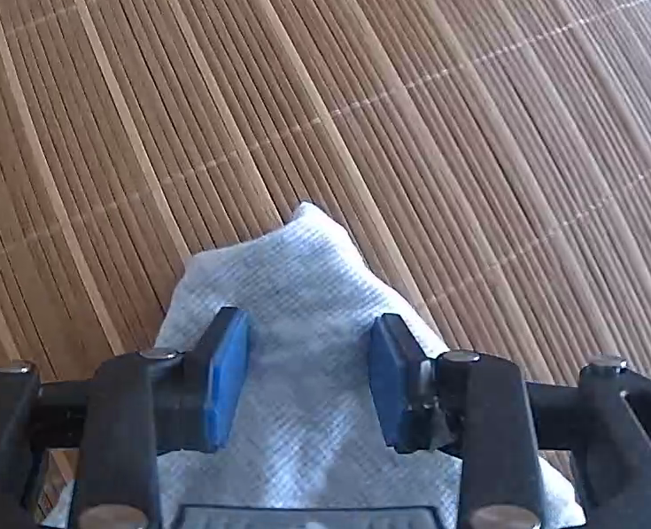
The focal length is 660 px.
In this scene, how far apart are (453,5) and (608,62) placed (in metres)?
0.066

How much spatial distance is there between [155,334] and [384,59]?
10.9cm

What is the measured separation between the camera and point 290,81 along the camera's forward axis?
0.191 m

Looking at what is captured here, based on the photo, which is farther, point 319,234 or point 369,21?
point 369,21

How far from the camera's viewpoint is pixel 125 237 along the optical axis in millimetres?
169

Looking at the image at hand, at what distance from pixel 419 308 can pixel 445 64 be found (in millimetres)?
82

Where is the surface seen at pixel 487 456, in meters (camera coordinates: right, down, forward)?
(0.020, 0.024, 0.080)

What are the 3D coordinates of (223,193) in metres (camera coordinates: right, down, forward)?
(-0.028, -0.019, 0.178)

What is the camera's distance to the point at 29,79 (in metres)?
0.172

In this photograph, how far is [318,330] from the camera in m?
0.149

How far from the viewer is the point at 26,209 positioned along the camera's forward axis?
0.164 meters

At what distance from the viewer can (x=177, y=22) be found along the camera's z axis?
18.7 cm

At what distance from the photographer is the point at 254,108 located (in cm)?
18.7

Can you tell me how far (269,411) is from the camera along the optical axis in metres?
0.143

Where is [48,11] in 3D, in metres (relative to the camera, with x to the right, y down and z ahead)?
(-0.084, -0.076, 0.178)

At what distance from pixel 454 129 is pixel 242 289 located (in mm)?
91

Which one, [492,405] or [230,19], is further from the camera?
[230,19]

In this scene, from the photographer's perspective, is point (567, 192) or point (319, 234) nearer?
point (319, 234)

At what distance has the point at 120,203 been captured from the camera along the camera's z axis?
171mm

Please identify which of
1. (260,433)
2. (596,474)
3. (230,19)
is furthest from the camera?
(230,19)

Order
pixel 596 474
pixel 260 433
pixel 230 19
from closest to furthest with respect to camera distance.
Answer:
pixel 596 474 < pixel 260 433 < pixel 230 19

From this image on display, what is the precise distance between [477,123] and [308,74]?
0.056 metres

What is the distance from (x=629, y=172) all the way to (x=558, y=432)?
0.150m
